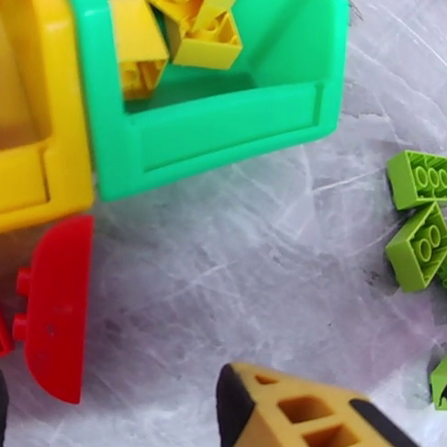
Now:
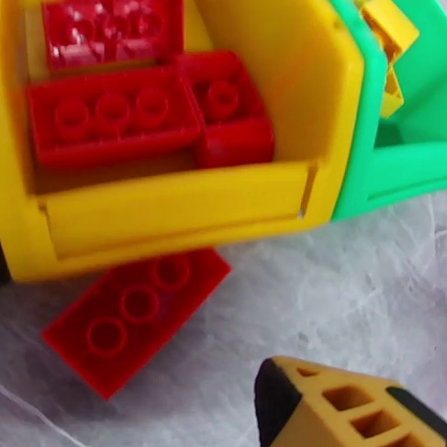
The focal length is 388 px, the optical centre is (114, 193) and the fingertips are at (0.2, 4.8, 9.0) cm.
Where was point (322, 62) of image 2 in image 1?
[35, 32]
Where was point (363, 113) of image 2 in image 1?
[88, 75]
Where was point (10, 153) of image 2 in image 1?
out of view
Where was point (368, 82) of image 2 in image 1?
[84, 39]
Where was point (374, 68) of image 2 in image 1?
[90, 20]
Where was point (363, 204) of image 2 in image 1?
[139, 177]
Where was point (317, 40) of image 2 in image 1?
[29, 9]
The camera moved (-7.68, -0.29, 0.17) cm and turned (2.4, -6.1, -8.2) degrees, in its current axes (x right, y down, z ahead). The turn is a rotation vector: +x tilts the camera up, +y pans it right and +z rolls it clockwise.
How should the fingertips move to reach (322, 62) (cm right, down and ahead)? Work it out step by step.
Same point in image 1: (35, 32)
Lens distortion: too large to triangulate
Depth ≈ 11.1 cm
Right of the camera ≈ 7.1 cm
Down from the camera ≈ -4.4 cm
From the fingertips = (right, down, depth) − fingertips = (7.1, -4.4, 11.1) − (0.2, 4.8, 9.0) = (6.9, -9.2, 2.1) cm
Between the fingers? no
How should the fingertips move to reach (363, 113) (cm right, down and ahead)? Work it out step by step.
Same point in image 1: (88, 75)
Lens distortion: too large to triangulate
Depth ≈ 10.8 cm
Right of the camera ≈ 8.5 cm
Down from the camera ≈ -2.7 cm
From the fingertips = (right, down, depth) − fingertips = (8.5, -2.7, 10.8) − (0.2, 4.8, 9.0) = (8.3, -7.5, 1.8) cm
Between the fingers? no
